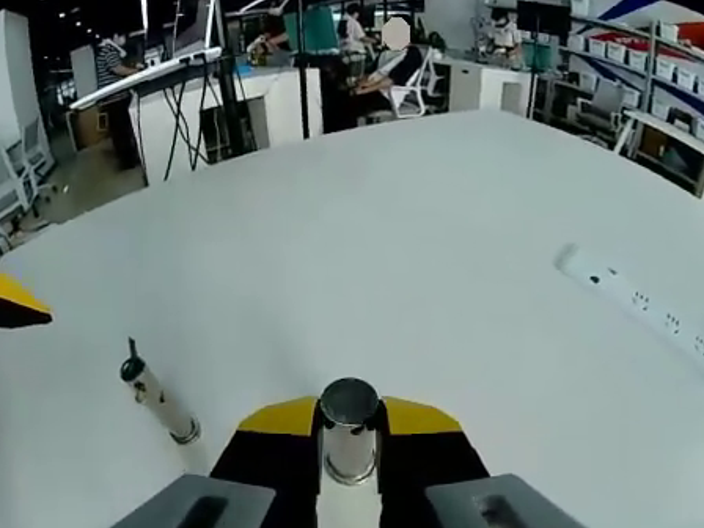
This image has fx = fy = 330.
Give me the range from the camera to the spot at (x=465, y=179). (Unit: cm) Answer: 40.5
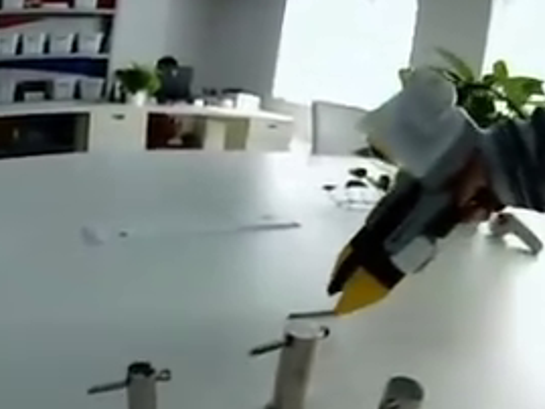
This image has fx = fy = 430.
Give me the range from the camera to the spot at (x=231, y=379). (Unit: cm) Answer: 26.6
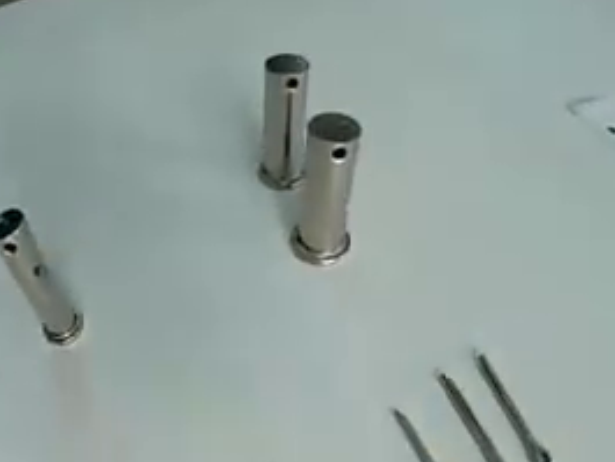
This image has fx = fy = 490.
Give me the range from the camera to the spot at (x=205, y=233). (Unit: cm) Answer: 22.2
